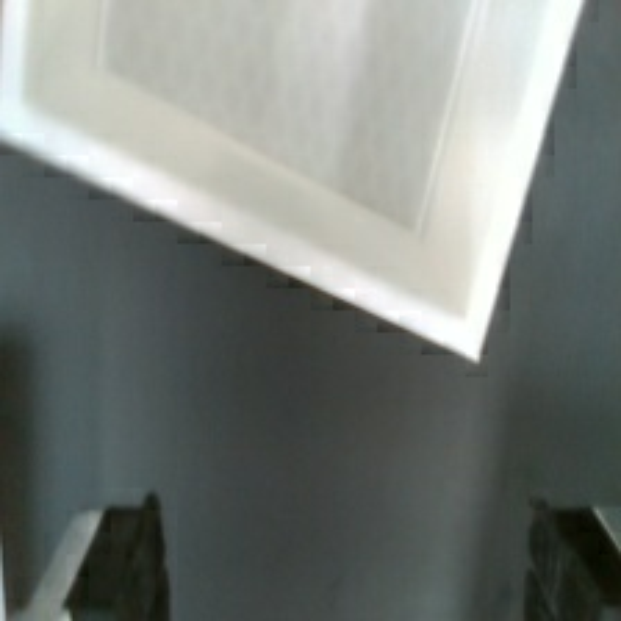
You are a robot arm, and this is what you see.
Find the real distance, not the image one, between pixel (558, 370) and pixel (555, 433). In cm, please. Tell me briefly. Pixel (555, 433) lies at a distance from pixel (558, 370) of about 1.5 centimetres.
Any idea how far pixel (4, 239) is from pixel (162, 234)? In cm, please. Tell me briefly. In the real scene, pixel (4, 239) and pixel (162, 234) are separated by 4.6 centimetres, point to point.
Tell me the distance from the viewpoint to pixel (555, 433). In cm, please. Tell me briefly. In this image, the depth of pixel (555, 433) is roughly 16.2 centimetres.
